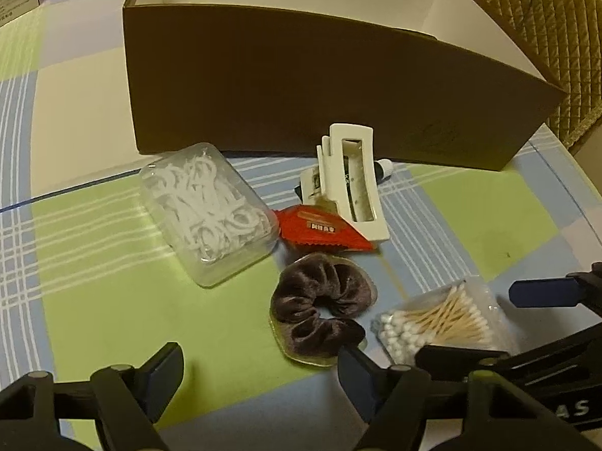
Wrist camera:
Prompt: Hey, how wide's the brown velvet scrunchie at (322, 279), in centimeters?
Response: 4.5cm

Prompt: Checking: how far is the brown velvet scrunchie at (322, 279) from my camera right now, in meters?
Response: It's about 0.195m away.

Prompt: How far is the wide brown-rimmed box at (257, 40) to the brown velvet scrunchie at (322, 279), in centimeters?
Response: Around 13.9cm.

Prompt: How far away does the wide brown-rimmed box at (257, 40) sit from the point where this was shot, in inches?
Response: The camera is 7.4in from the wide brown-rimmed box at (257, 40).

